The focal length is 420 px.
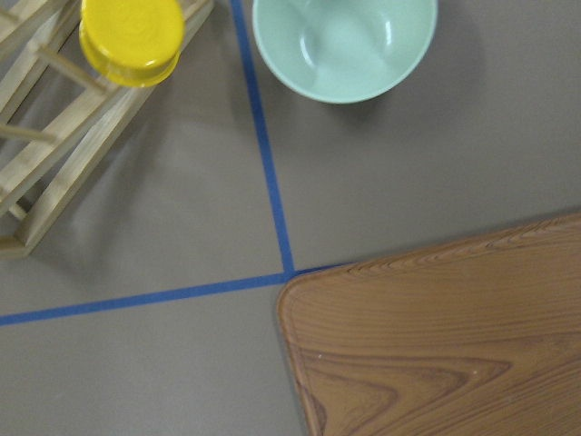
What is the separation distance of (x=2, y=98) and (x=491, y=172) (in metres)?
0.452

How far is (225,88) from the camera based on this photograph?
0.385 m

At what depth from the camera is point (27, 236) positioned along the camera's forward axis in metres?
0.401

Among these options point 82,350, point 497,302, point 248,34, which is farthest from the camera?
point 82,350

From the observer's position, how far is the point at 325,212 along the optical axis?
14.82 inches

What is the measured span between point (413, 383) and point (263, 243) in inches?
6.92

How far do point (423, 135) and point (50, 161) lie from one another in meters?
0.310

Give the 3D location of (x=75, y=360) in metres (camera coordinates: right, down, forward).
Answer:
(-0.211, 0.138, 0.414)

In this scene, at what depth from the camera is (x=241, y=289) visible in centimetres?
38.9

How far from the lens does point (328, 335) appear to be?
36.5cm

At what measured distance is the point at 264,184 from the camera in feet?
1.257

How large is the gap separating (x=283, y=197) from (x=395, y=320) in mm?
144

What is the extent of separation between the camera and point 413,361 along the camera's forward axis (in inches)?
13.97

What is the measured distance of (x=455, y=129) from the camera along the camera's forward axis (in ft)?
1.176

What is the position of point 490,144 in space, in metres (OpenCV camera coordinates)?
(0.169, -0.063, 0.355)

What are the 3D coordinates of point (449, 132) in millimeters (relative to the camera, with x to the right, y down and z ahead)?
(136, -75, 359)

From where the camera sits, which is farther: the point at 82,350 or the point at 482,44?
the point at 82,350

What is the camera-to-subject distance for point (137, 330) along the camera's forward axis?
40.4cm

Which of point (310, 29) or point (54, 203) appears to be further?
point (54, 203)

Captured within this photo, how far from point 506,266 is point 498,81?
0.506 ft

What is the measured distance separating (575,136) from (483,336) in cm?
18.1

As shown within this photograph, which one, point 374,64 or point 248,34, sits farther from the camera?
point 248,34

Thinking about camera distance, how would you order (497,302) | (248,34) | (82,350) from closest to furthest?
(497,302), (248,34), (82,350)
